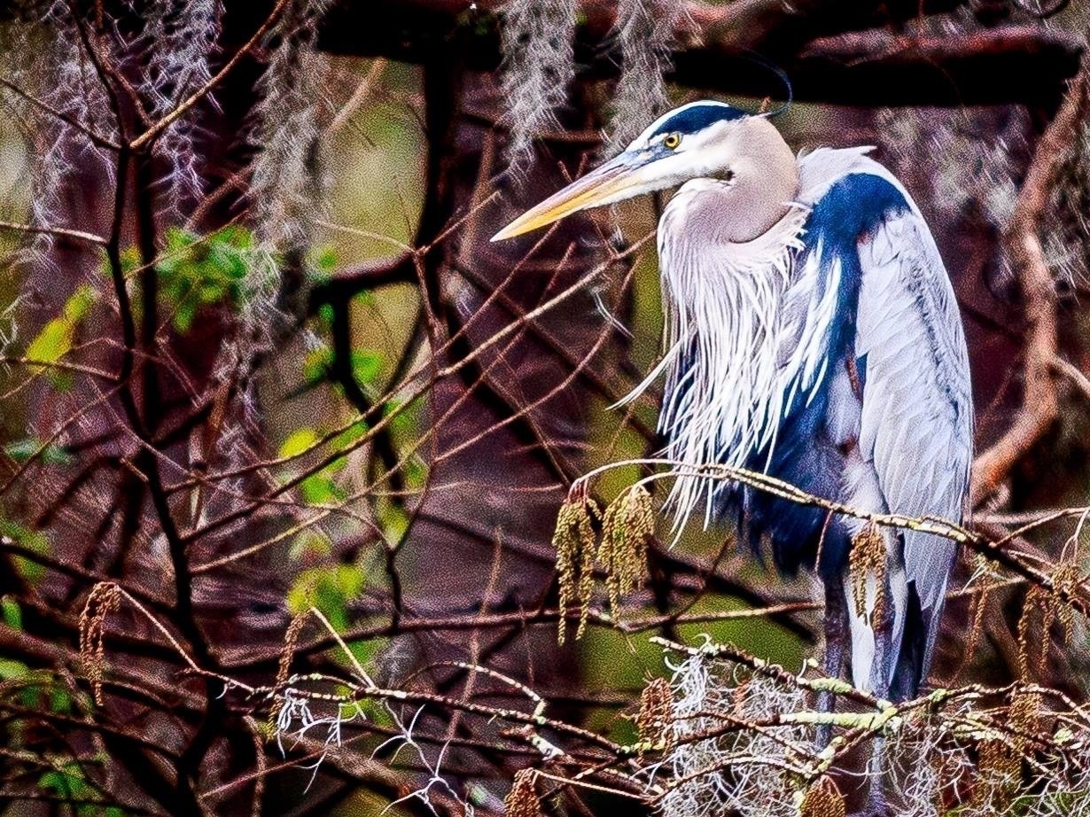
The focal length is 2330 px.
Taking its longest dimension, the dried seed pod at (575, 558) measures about eleven centimetres.
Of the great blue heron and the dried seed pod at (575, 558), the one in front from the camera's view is the dried seed pod.
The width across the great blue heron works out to thirty centimetres.
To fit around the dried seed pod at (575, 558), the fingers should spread three centimetres.
